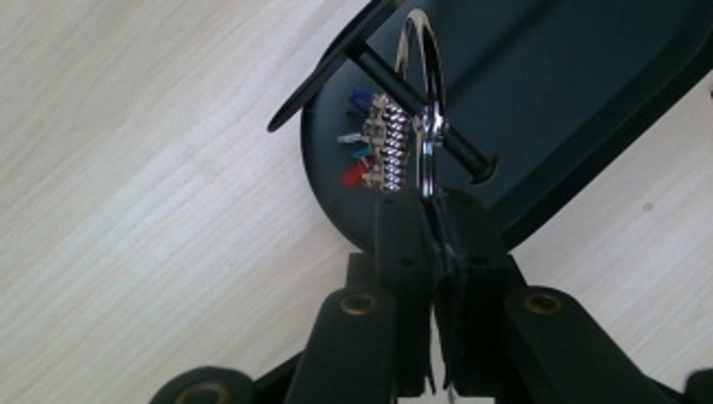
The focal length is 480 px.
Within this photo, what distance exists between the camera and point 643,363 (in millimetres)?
303

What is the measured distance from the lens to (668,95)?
0.923 ft

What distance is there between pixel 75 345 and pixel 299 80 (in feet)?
0.69

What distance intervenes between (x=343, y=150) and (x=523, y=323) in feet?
0.73

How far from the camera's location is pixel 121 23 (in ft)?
0.90

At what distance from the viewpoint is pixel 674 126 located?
0.939ft

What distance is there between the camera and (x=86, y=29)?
0.27 metres

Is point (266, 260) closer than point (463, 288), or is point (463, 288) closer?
point (463, 288)

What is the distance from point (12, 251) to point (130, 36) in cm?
14.4

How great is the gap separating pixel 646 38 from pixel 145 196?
0.31m

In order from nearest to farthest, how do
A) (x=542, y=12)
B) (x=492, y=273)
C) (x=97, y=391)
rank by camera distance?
(x=492, y=273), (x=542, y=12), (x=97, y=391)

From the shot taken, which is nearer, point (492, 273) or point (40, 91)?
point (492, 273)

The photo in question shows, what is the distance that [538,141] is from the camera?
285 mm

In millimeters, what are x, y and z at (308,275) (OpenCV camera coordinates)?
(-29, 45, 292)

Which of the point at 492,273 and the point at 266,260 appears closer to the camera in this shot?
the point at 492,273

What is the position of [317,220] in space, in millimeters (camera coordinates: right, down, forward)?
(-23, 11, 288)

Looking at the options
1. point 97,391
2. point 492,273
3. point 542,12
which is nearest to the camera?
point 492,273

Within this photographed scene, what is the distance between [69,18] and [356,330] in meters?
0.29

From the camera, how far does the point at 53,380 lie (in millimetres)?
296

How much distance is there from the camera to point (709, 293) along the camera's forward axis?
29.9 centimetres

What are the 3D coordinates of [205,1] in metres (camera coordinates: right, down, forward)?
(-0.086, -0.114, 0.273)

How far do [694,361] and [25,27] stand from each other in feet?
1.50

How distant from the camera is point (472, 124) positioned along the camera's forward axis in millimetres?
282
